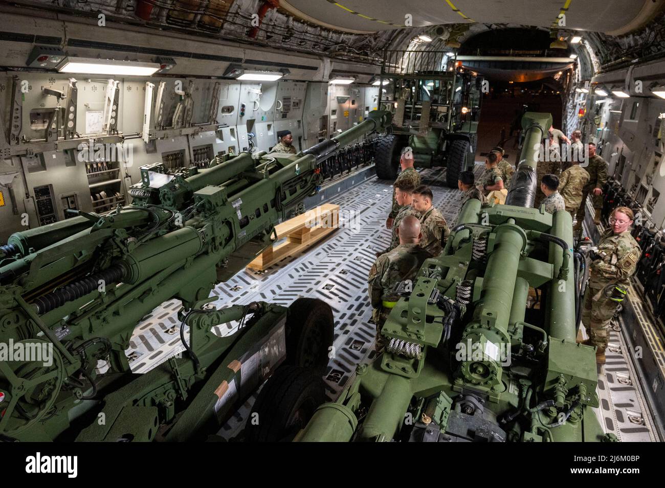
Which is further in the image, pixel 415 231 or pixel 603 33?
pixel 603 33

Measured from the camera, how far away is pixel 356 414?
272 centimetres

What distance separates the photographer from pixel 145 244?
3.36 m

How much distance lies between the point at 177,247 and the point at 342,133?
3847 mm

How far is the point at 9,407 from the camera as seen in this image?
2.22 m

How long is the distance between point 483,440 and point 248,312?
224 centimetres

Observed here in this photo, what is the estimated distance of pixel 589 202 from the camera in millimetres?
10641

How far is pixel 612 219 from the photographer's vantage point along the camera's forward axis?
5.00m

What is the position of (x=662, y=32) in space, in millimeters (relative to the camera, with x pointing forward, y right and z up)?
(6715, 5023, 3214)

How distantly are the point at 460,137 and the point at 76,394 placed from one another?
1150 centimetres

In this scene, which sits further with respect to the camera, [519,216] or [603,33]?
[603,33]

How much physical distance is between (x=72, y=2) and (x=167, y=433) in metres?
4.64

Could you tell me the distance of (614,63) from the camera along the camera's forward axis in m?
10.0

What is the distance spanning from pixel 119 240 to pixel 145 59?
3897mm

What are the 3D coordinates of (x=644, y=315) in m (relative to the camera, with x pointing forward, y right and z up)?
(5.59, 3.95, -0.90)

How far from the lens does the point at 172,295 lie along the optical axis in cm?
368

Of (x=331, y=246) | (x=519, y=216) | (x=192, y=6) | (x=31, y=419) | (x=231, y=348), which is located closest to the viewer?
(x=31, y=419)

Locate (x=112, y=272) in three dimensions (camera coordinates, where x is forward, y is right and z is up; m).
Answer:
(2.96, -1.48, -0.19)

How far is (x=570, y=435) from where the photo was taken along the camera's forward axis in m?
2.54

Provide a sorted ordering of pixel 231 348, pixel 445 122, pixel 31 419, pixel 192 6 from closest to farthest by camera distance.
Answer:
pixel 31 419
pixel 231 348
pixel 192 6
pixel 445 122

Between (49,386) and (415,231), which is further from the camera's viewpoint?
(415,231)

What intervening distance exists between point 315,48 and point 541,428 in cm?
979

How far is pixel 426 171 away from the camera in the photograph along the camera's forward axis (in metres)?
14.5
